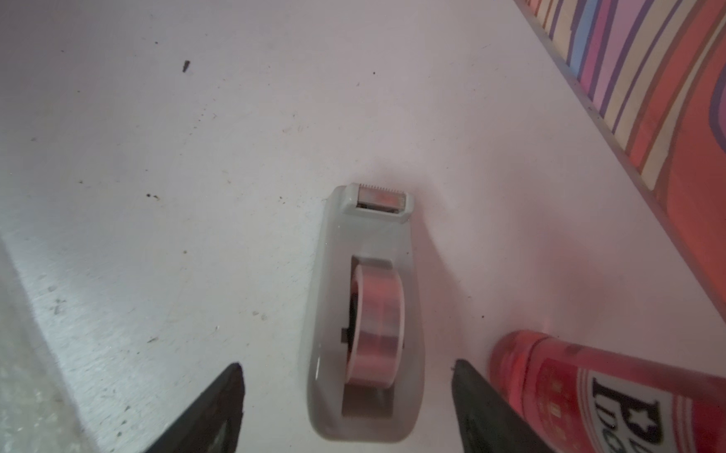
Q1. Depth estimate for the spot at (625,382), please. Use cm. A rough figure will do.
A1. The spot at (625,382) sits about 11 centimeters away.

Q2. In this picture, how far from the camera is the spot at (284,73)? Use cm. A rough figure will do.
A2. Close to 19 centimeters.

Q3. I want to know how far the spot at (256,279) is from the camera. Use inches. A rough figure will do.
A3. It's 7 inches away.

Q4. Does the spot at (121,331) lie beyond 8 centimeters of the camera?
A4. Yes.

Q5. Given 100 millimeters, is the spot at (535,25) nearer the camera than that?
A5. No.

